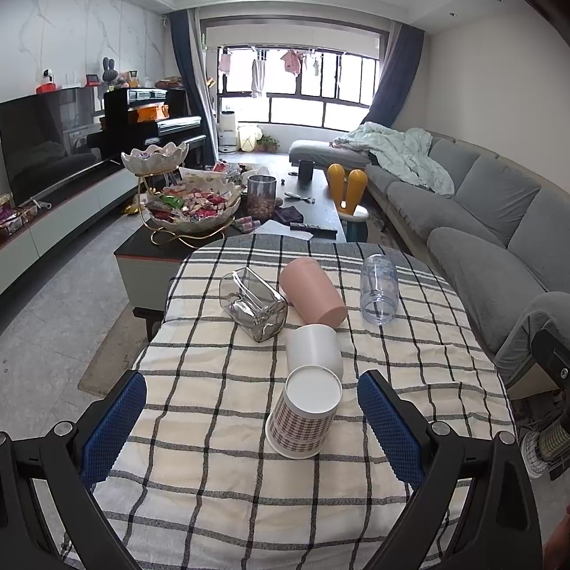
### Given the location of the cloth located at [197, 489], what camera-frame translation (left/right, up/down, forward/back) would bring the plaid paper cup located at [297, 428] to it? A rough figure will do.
left 4 in, down 3 in and back 0 in

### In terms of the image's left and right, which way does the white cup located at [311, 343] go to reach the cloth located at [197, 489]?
left

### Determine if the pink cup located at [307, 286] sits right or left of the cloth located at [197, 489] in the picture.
right

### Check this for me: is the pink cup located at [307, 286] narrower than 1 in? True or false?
false

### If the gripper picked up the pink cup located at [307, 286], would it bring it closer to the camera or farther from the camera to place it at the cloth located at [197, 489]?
closer

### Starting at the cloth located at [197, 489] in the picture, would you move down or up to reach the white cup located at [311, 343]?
up

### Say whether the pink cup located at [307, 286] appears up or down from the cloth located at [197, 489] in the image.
up

